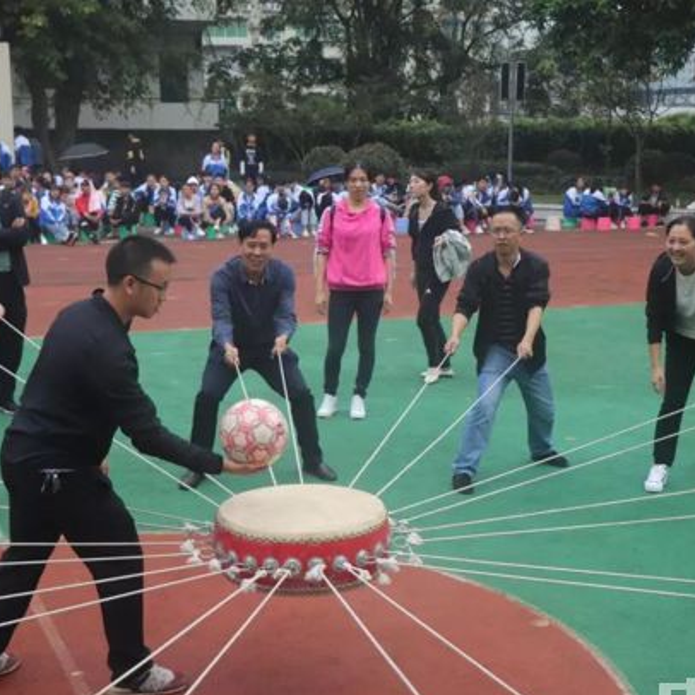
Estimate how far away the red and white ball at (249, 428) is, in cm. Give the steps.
Endpoints: (218, 433), (288, 433)
True size ≈ 30.4 cm
Apparent size = 288 - 218 = 70 px
Focal length ≈ 1070 px
Depth = focal length · true size / apparent size = 1070 · 30.4 / 70 = 464.7 cm
